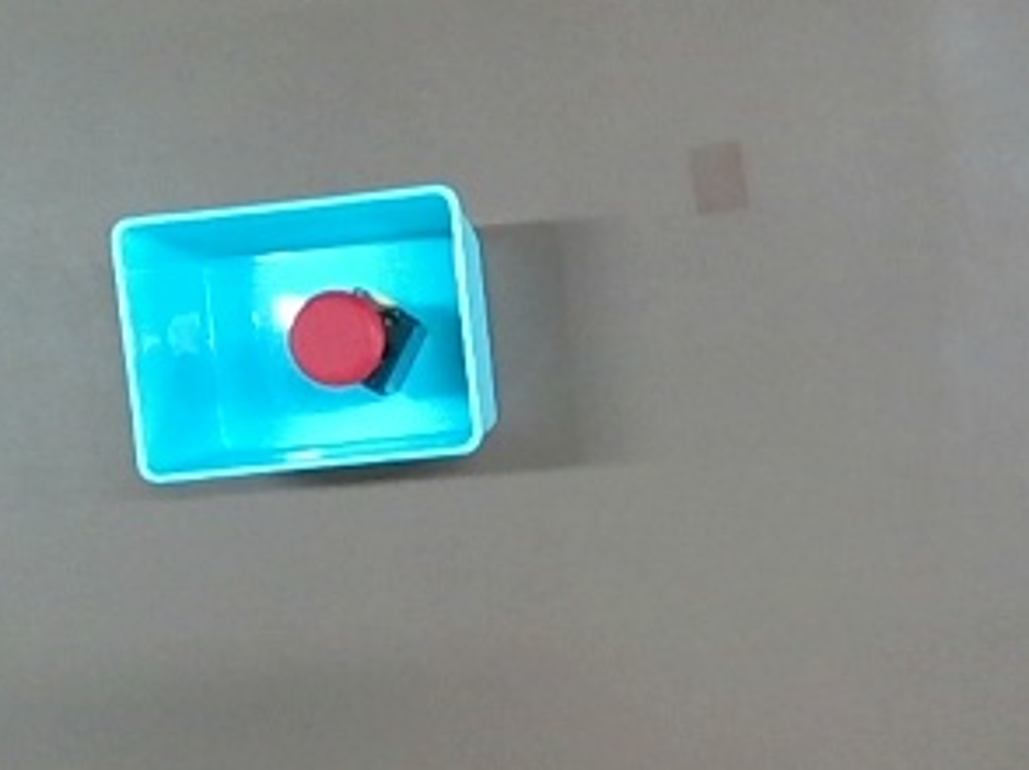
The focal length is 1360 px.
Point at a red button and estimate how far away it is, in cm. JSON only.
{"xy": [341, 337], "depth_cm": 53.4}
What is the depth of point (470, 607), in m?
0.620
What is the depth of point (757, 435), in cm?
61.0
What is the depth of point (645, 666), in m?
0.618
